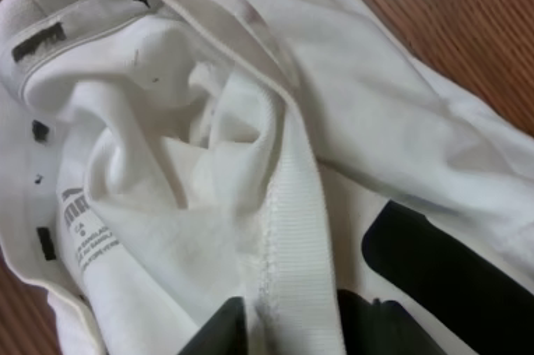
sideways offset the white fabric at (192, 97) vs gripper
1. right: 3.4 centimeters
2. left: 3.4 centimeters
2
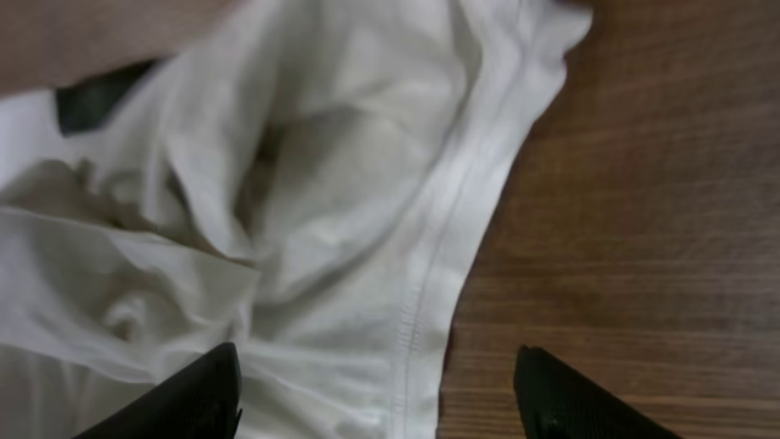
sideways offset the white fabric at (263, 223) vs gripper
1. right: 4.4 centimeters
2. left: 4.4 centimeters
2
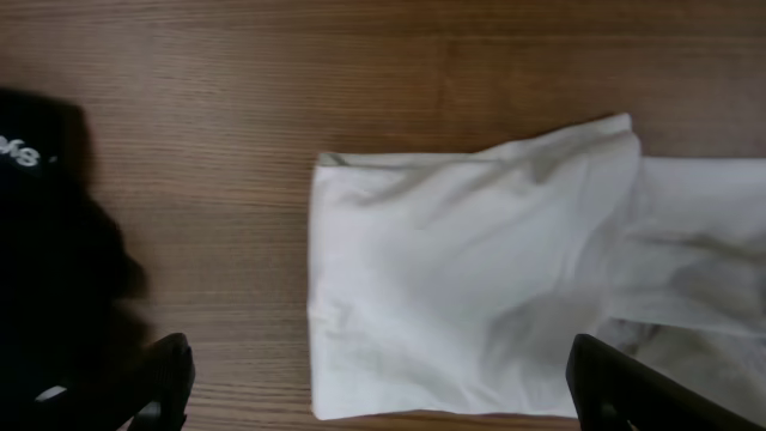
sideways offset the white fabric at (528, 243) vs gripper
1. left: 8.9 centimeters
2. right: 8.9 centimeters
2
